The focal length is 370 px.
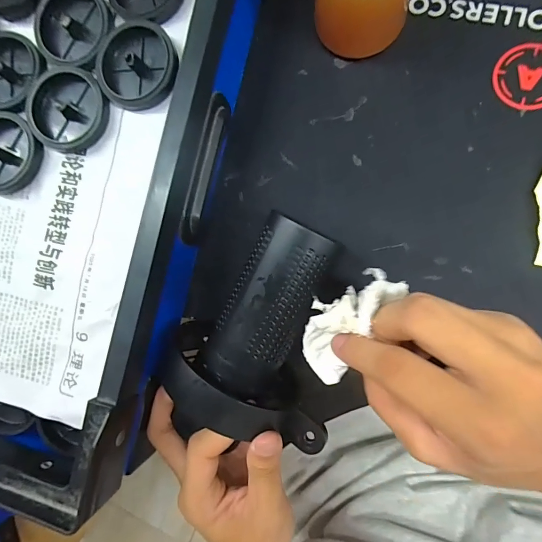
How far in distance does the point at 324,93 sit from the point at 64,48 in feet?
0.607

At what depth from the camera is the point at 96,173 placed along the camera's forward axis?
24.4cm

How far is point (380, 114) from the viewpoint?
10.76 inches

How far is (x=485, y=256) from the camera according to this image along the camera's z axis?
0.833 feet

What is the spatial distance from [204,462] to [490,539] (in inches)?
10.23

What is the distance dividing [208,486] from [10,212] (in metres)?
0.226

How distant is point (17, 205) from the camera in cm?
25.3

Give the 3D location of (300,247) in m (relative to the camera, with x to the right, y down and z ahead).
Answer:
(0.017, -0.014, 0.214)

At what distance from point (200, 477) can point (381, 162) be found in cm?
24.6

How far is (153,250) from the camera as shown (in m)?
0.213

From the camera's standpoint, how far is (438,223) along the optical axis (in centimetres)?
26.2

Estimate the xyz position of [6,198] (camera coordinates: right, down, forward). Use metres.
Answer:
(-0.183, -0.050, 0.254)

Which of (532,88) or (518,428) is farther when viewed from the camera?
(532,88)

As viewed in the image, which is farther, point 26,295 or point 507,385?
point 26,295

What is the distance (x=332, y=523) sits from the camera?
363 millimetres

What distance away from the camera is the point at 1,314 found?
252 millimetres

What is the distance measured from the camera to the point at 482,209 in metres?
0.255

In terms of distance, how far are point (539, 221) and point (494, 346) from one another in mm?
151

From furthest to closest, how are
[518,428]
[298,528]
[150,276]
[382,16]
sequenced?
[298,528]
[382,16]
[150,276]
[518,428]

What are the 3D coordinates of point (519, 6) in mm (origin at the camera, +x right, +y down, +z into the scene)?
(177, -188, 261)

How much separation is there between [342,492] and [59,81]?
429 millimetres

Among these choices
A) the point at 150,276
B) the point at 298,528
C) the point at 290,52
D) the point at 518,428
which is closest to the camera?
the point at 518,428

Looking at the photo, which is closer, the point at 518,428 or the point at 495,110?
the point at 518,428
